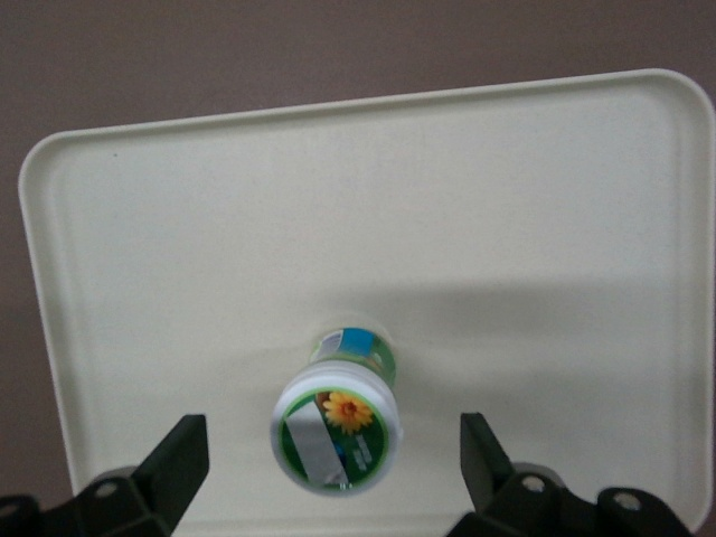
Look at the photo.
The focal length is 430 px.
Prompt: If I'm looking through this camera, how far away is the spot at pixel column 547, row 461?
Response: around 0.257 m

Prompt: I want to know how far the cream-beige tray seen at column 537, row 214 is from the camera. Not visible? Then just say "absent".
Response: around 0.241 m

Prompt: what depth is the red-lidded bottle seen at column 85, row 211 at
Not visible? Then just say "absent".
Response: absent

